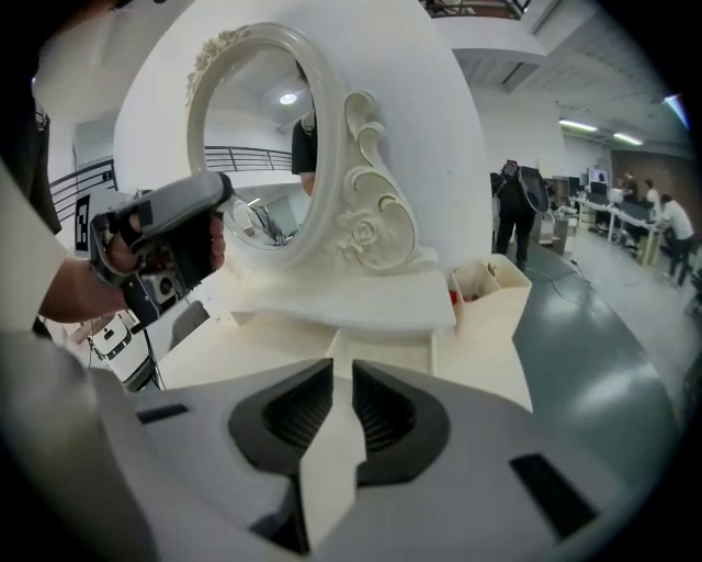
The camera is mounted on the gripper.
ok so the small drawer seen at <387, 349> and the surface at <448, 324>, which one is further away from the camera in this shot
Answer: The small drawer seen at <387, 349>
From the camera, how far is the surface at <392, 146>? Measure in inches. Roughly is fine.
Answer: Around 9 inches
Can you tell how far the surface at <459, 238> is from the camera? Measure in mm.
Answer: Around 270 millimeters
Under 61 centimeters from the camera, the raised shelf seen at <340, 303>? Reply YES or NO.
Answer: YES
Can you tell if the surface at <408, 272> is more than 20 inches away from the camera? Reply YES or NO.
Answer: NO
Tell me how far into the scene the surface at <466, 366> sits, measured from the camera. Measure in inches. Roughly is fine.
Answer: Around 8 inches
